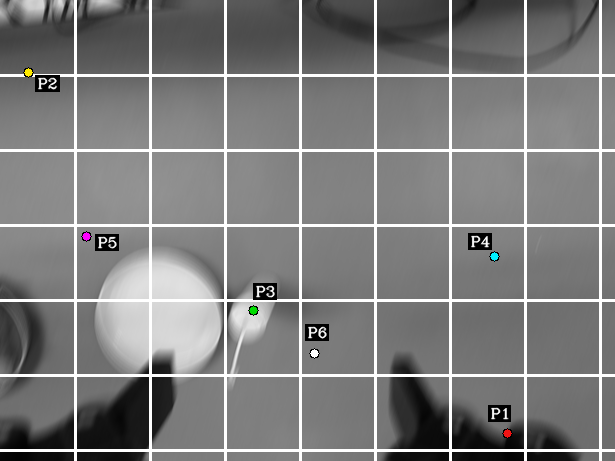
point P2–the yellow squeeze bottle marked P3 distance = 523 millimeters.
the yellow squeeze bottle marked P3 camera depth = 444 millimeters.
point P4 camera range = 581 millimeters.
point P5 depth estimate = 595 millimeters.
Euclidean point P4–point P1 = 537 millimeters.
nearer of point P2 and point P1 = Point P1.
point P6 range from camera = 600 millimeters.
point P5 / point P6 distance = 415 millimeters.
